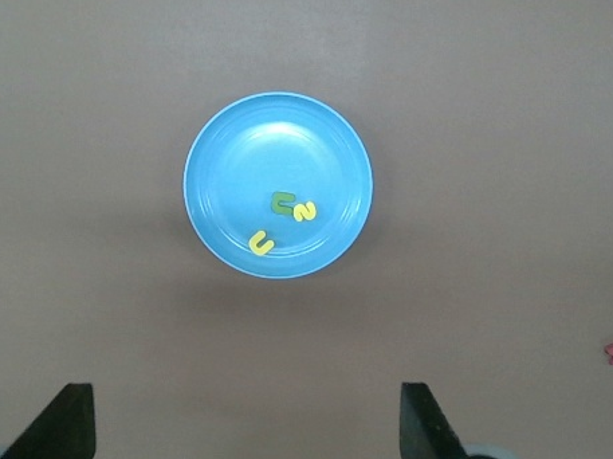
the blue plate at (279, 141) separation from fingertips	41.2cm
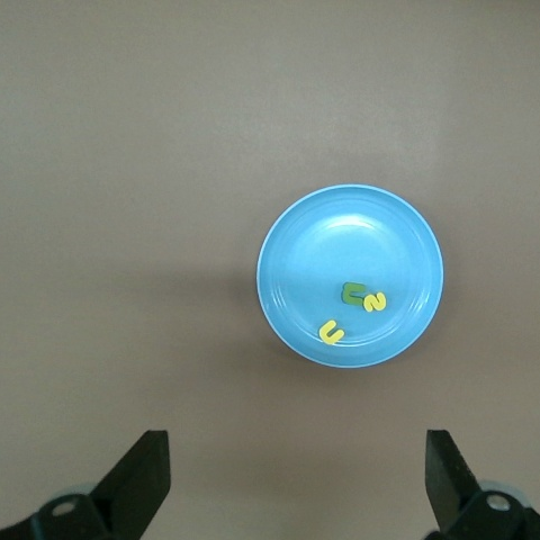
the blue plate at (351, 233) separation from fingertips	33.0cm
